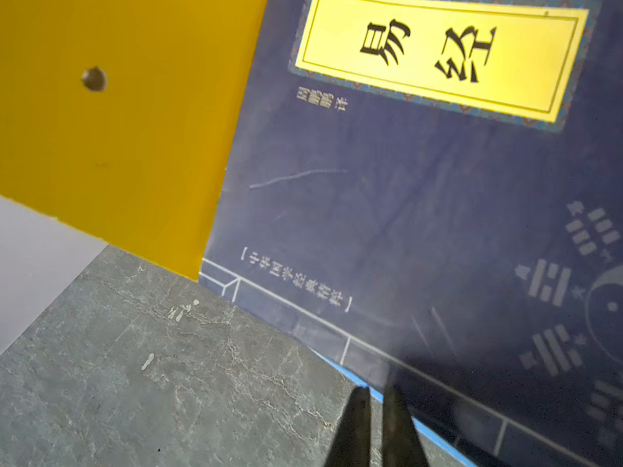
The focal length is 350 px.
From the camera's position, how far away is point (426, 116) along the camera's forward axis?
0.099 metres

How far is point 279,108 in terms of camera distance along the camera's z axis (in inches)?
5.07

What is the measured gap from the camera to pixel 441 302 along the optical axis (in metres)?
0.095

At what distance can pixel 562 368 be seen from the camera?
0.078 meters

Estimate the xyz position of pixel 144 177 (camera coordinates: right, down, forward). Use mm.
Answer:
(-52, -18, 123)

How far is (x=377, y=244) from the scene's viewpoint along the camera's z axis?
0.353ft

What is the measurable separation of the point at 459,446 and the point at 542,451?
2.1 cm

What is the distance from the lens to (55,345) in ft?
1.519

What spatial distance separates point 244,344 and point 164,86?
0.290m

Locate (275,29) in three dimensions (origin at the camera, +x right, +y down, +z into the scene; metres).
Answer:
(-0.012, -0.071, 0.128)

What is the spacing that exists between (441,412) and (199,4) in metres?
0.136

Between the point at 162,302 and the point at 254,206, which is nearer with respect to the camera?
the point at 254,206

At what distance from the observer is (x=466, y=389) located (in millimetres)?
91

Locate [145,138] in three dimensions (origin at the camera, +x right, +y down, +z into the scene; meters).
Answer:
(-0.050, -0.028, 0.118)

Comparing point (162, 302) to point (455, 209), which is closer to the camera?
point (455, 209)

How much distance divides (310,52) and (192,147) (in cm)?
5.3

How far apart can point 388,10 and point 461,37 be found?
0.089 feet

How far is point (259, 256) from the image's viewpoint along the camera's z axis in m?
0.134

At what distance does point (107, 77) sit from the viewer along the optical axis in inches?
4.08

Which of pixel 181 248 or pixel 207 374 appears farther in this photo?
pixel 207 374

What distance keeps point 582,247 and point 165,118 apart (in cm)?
12.7

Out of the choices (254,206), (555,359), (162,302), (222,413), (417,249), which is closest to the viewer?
(555,359)

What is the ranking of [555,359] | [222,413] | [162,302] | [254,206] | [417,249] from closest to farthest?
[555,359] < [417,249] < [254,206] < [222,413] < [162,302]
